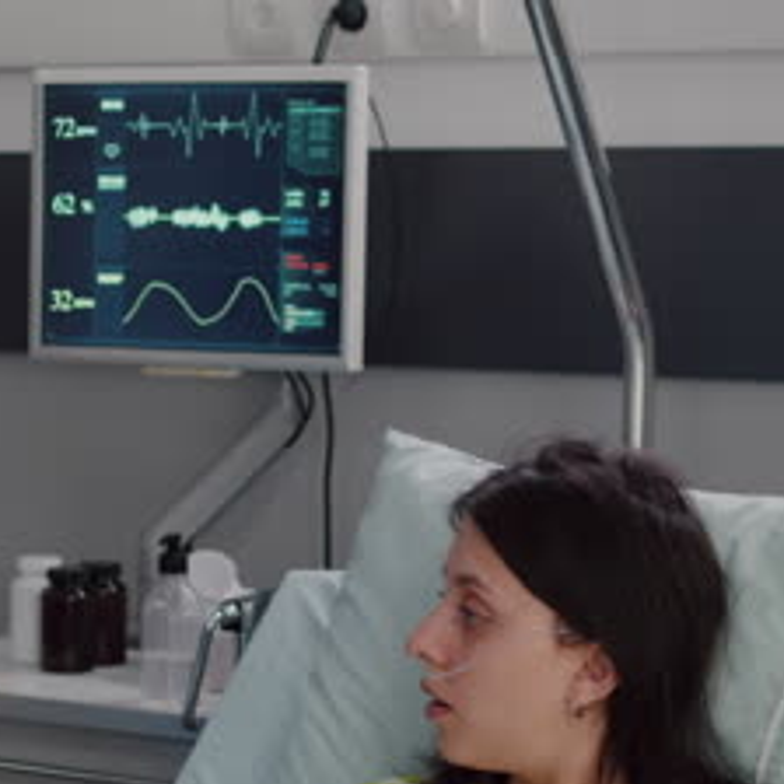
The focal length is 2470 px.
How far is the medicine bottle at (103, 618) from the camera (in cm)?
292.6
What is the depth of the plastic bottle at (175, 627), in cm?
281.1
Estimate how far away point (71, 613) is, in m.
2.891
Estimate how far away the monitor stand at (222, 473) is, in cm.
309.0
